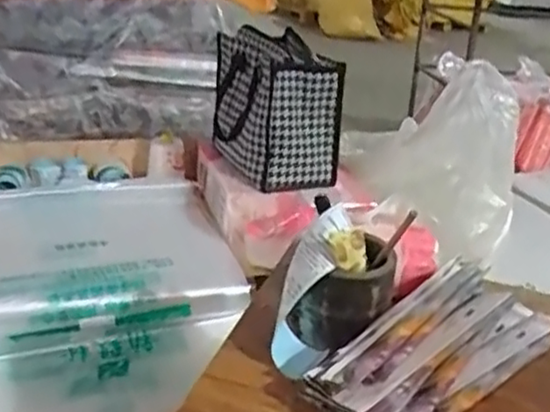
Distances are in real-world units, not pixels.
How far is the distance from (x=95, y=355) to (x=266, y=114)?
506 millimetres

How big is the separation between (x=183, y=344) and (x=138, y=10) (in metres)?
1.051

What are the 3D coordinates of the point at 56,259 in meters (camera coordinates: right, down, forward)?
(-0.360, 0.088, 1.133)

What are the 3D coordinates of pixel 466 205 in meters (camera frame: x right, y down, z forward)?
(0.375, -0.001, 1.314)

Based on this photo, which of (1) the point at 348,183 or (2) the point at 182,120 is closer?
(1) the point at 348,183

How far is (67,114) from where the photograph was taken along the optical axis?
190.4cm

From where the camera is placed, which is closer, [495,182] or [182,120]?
[495,182]

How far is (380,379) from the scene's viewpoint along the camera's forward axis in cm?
57.3

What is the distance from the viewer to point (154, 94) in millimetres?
1918

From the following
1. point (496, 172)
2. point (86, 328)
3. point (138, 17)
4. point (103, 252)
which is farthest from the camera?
point (138, 17)

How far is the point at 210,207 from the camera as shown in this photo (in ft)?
4.321

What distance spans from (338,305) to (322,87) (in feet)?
2.205

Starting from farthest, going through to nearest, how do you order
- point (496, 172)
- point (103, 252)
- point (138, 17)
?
point (138, 17), point (496, 172), point (103, 252)

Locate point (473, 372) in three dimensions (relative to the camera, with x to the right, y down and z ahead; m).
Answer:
(0.187, 0.156, 0.631)

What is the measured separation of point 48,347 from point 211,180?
1.419ft

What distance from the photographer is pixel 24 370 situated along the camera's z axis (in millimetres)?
1085

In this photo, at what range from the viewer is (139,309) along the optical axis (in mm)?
1059

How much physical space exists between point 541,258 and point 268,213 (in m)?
0.686

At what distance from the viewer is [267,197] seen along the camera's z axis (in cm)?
123.4

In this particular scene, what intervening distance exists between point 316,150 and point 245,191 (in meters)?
0.152

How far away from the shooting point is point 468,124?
1221mm

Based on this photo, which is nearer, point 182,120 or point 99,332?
point 99,332

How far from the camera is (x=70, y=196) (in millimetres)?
1266
